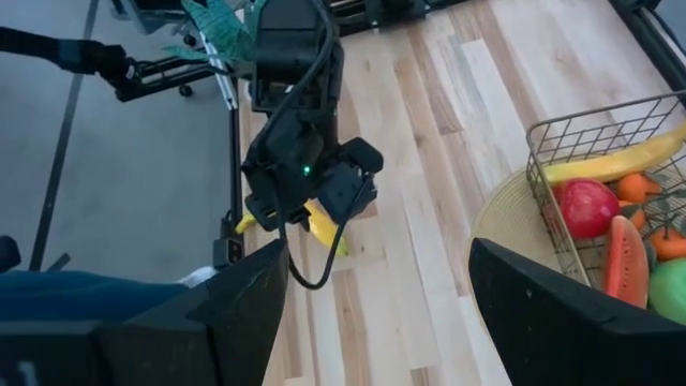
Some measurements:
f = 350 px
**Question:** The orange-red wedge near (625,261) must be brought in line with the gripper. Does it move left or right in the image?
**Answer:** left

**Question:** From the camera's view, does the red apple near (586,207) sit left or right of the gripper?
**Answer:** right

